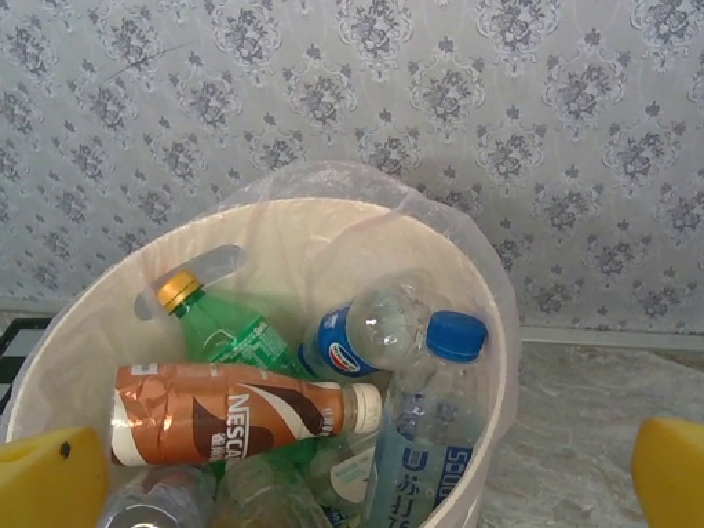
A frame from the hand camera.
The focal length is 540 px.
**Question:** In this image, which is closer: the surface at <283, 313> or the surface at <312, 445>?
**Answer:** surface at <312, 445>

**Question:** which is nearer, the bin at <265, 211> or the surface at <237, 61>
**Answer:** bin at <265, 211>

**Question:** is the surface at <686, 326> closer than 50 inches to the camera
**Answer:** Yes.

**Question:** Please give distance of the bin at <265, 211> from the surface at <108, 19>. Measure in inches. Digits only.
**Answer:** 10.6

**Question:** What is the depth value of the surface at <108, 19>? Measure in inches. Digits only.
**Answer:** 19.2

